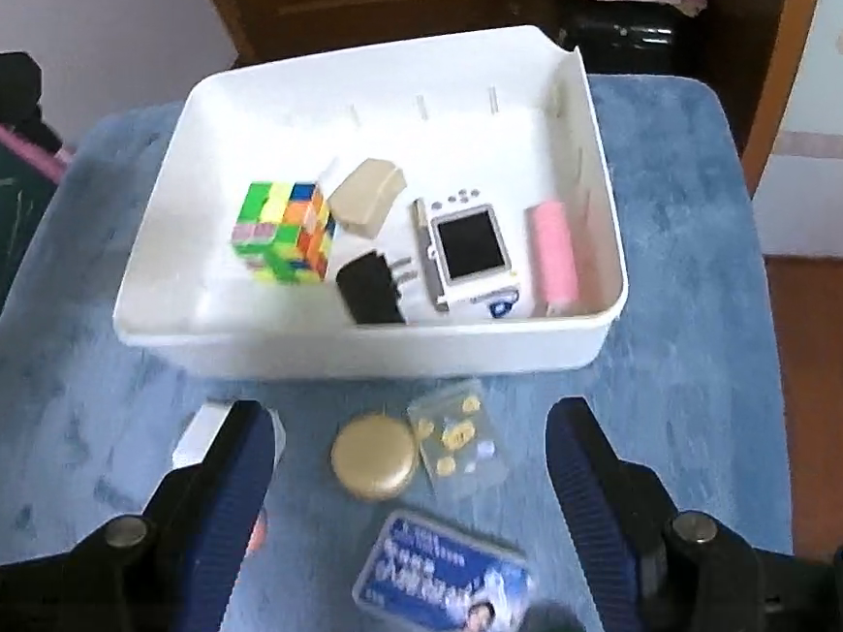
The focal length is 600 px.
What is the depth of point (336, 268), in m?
0.44
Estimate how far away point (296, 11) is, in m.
1.50
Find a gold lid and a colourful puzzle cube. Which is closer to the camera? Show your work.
Gold lid: at (373, 458), depth ~ 34.2 cm
Colourful puzzle cube: at (282, 235), depth ~ 39.6 cm
Comparison: 34.2 < 39.6
Closer to the camera: gold lid
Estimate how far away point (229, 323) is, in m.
0.43
